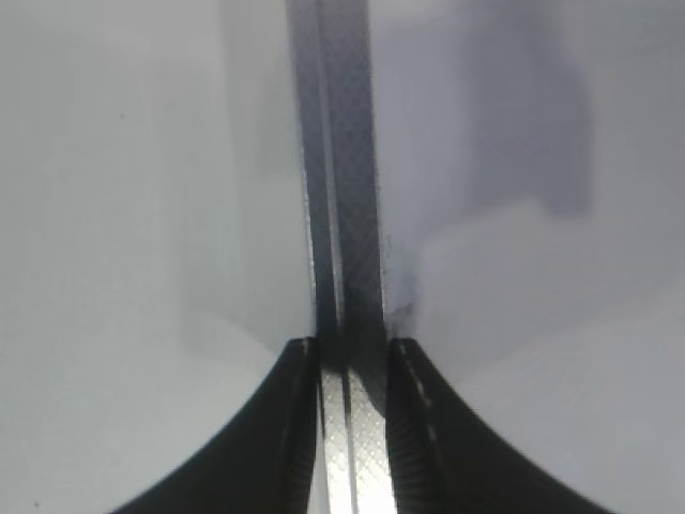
[request] Please report the distance between the lens and the spot at (635, 387). (in cm) A rough figure will do. Digits only.
[reply] 13
[request] For this image, determine the depth of the spot at (325, 475). (in cm) A rough figure will do. Digits only.
[reply] 13
[request] At what distance from the camera does the spot at (310, 26) appear? (in cm) A rough figure will do. Digits only.
[reply] 11
[request] How far does the camera sit from the spot at (551, 409)? (in cm) A rough figure will do. Digits only.
[reply] 13
